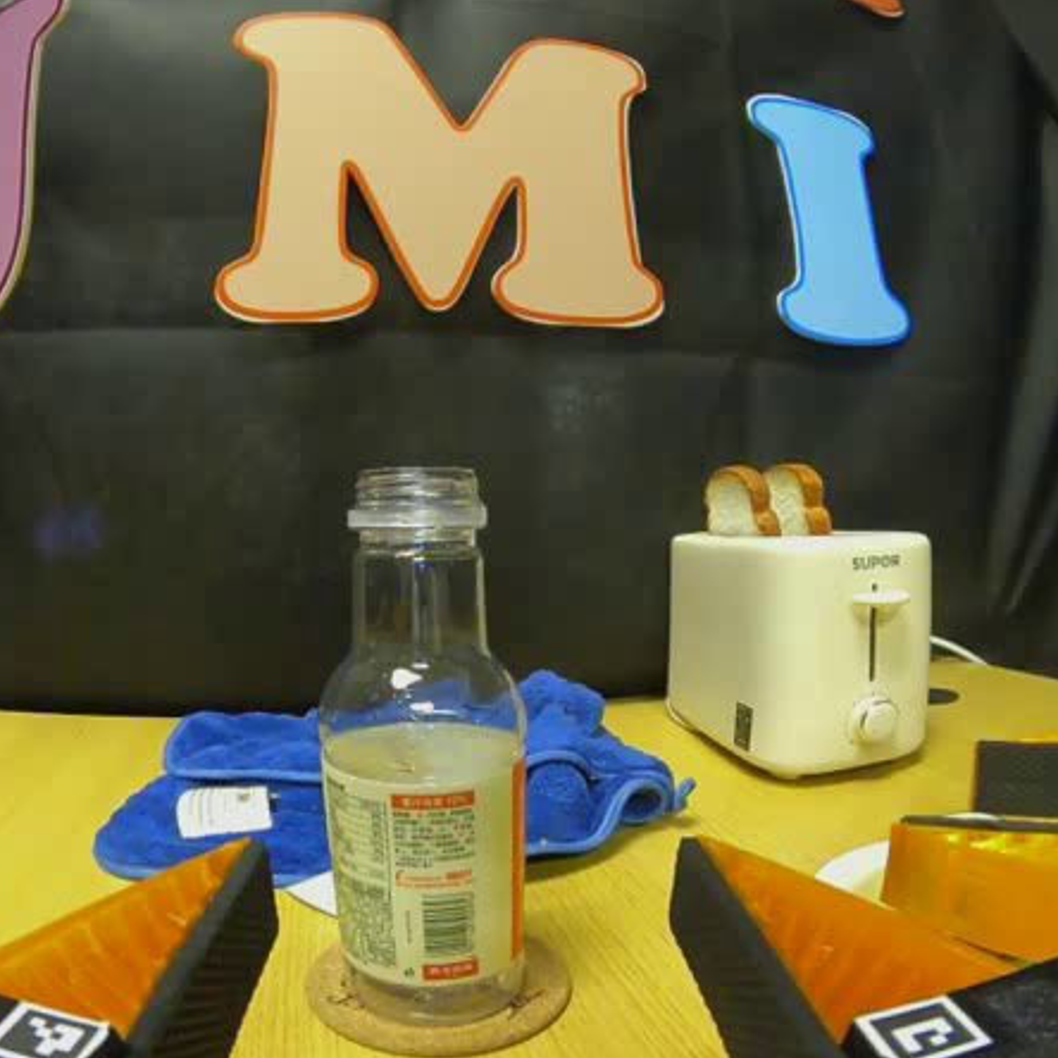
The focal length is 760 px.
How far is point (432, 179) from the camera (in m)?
0.519
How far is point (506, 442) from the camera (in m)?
0.555
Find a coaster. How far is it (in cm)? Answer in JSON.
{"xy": [425, 1042], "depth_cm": 17.5}
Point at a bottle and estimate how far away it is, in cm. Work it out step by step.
Position in the image: (425, 708)
Opposite edges: (320, 745), (523, 745)
Apparent size = 523 - 320 = 203 px
Real size ≈ 5.2 cm
Distance from the camera = focal length · real size / apparent size = 760 · 5.2 / 203 = 19.5 cm
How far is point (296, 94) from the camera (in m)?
0.495
